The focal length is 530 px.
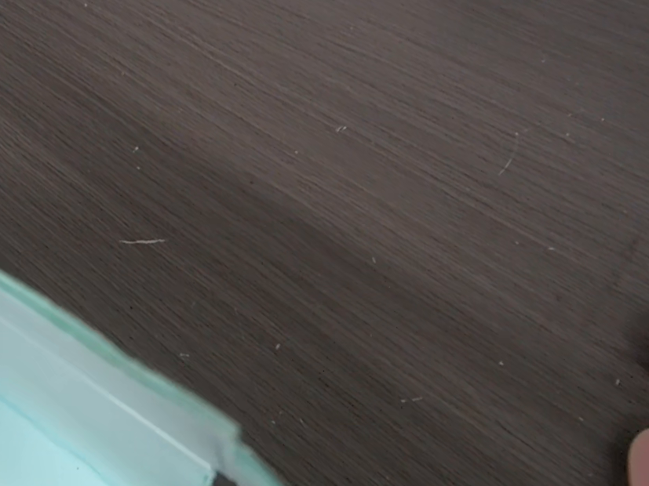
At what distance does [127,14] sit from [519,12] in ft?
0.77

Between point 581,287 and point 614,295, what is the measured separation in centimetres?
1.3

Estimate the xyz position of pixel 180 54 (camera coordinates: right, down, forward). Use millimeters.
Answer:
(-89, -109, 319)

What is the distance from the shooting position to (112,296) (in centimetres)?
23.8

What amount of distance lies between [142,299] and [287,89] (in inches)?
5.75

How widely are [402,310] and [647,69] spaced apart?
0.20 m

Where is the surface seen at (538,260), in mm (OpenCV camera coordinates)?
(91, 9, 288)

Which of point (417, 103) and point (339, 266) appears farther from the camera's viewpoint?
point (417, 103)

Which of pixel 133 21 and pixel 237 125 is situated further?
pixel 133 21

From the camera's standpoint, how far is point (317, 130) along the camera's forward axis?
1.004ft

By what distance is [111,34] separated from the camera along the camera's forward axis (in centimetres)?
31.9

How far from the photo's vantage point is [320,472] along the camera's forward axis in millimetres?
221

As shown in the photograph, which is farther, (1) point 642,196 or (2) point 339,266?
(1) point 642,196

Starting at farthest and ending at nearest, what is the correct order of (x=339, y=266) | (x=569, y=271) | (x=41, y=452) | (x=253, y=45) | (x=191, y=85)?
(x=253, y=45)
(x=191, y=85)
(x=569, y=271)
(x=339, y=266)
(x=41, y=452)

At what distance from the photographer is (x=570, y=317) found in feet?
0.91

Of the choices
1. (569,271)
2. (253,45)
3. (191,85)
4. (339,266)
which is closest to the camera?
(339,266)

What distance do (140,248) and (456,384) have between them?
0.15 metres

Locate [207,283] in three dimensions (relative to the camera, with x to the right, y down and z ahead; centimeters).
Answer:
(-5.7, 1.8, 25.1)

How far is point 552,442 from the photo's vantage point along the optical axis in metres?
0.25

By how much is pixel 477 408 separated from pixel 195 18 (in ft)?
0.85

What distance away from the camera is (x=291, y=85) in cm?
31.9

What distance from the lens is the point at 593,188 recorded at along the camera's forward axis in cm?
31.4

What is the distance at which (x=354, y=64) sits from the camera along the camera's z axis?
13.11 inches
